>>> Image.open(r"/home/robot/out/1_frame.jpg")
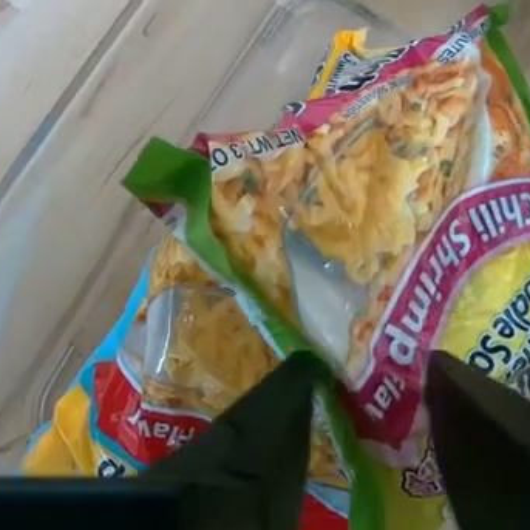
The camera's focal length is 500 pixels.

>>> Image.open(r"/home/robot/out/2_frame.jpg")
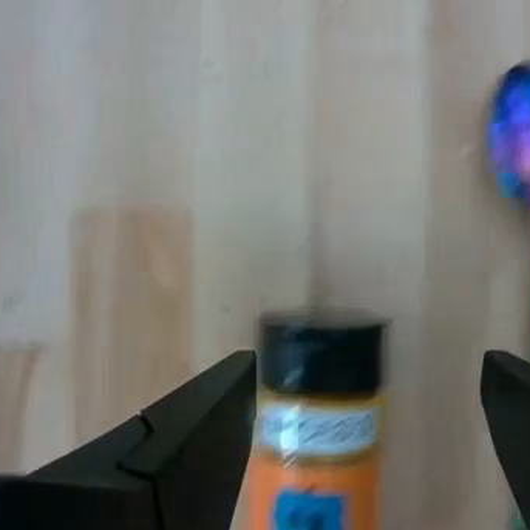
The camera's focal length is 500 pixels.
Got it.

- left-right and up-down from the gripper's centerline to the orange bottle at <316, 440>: 1 cm to the left; 4 cm down
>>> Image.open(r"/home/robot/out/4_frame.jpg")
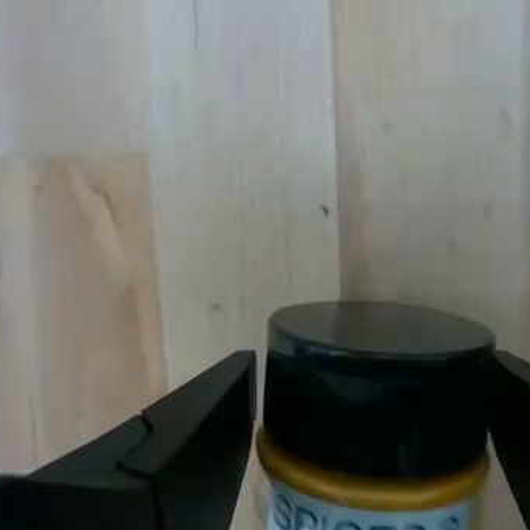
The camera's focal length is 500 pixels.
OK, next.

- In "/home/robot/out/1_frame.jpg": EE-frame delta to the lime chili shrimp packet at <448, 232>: 2 cm to the right; 3 cm up; 2 cm forward
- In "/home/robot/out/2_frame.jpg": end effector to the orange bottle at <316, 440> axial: 3 cm
